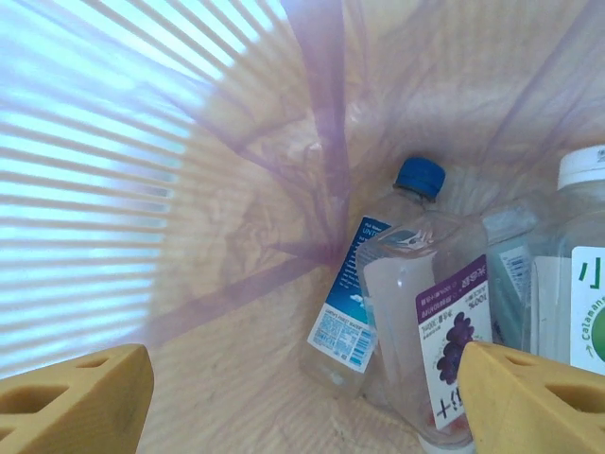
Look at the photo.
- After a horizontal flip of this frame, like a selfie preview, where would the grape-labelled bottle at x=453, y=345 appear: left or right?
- left
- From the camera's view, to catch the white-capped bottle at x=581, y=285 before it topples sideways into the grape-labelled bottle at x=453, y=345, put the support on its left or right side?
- left
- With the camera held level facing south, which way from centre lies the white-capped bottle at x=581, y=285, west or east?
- west
